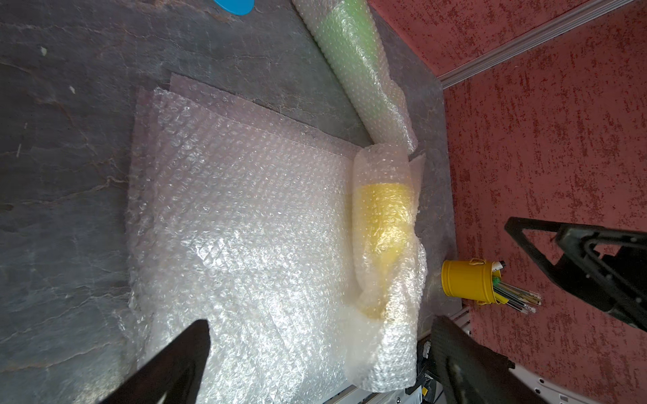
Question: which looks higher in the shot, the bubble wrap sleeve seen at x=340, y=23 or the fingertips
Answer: the bubble wrap sleeve seen at x=340, y=23

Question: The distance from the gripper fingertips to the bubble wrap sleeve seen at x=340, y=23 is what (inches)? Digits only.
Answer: 15.0

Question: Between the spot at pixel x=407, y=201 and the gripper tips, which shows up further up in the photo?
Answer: the spot at pixel x=407, y=201

